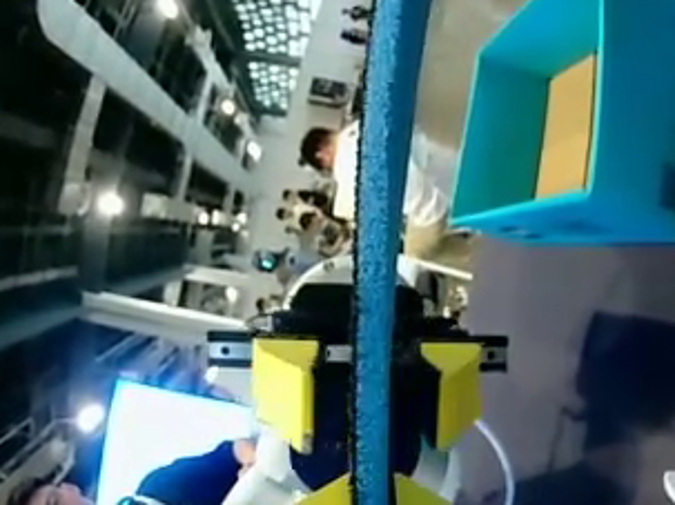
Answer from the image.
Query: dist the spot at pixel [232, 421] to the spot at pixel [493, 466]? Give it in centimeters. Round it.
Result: 150
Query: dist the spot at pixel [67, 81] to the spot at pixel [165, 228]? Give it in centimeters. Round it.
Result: 318
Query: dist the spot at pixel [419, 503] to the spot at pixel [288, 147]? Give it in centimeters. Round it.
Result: 761
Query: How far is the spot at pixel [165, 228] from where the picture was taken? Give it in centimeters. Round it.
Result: 753
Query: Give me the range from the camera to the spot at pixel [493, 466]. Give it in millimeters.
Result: 654
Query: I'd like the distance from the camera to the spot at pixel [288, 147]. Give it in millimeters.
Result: 7453
